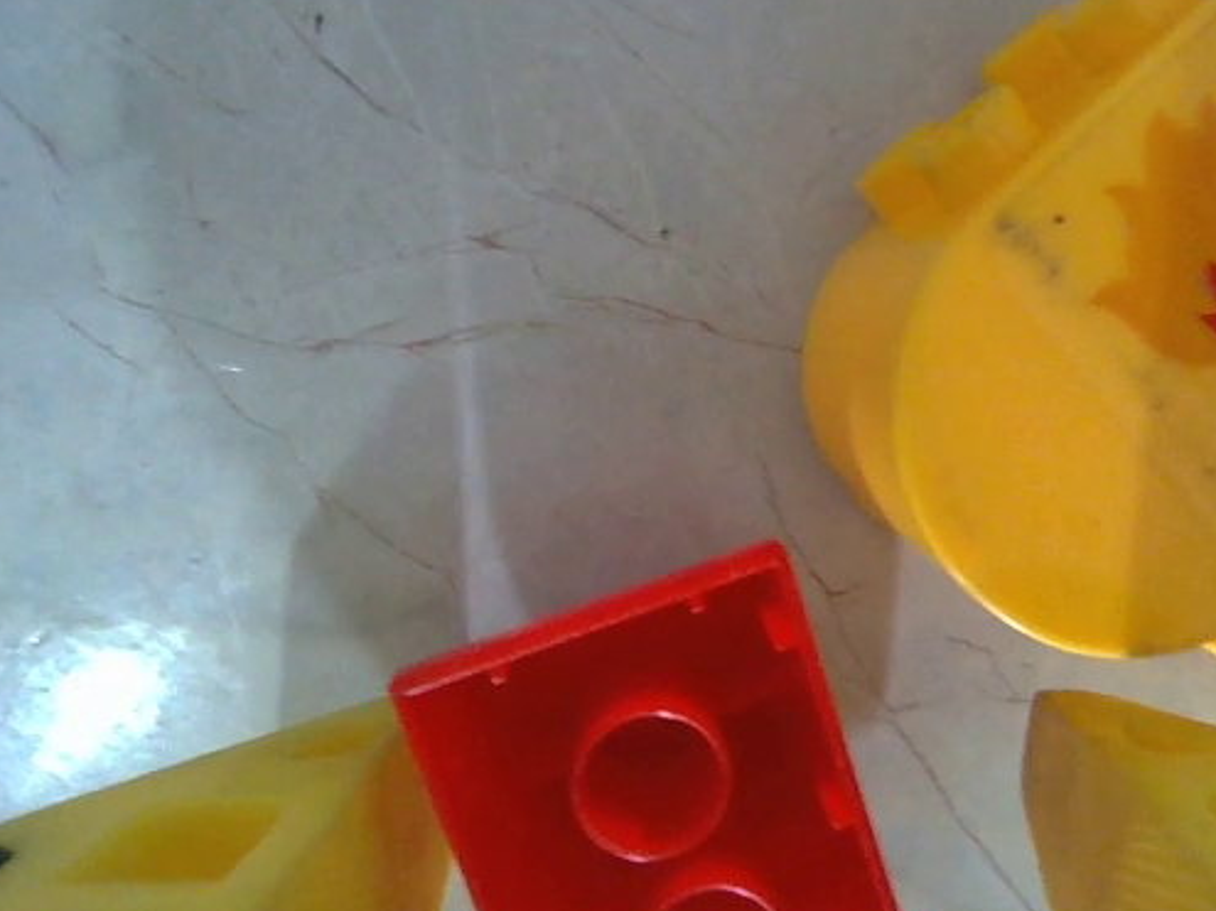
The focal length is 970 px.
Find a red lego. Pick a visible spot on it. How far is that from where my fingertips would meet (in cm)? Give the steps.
Where the fingertips would meet: at (740, 746), depth ≈ 9.3 cm
Red lego: at (635, 759), depth ≈ 7.6 cm
Ahead = object depth - fingertip depth = 7.6 - 9.3 = -1.7 cm
Right of the fingertips ≈ -0.9 cm
Down from the fingertips ≈ -0.5 cm
Distance = √(ahead² + right² + down²) = √((-1.7)² + (-0.9)² + (-0.5)²) = 2.0 cm
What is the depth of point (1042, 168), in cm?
6.7
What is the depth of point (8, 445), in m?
0.09
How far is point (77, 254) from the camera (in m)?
0.09
